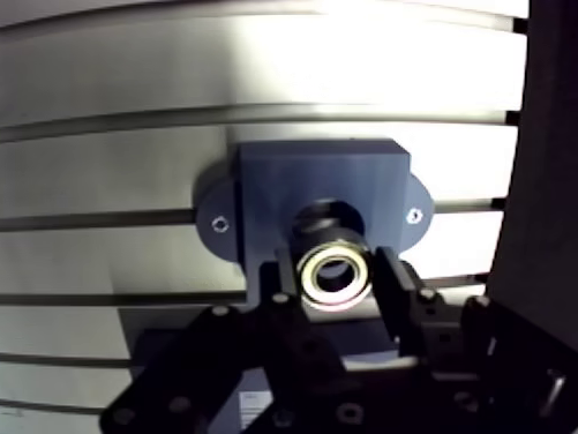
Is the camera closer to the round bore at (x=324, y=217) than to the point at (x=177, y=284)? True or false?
true
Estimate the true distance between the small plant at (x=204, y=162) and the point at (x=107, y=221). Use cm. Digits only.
no small plant in view
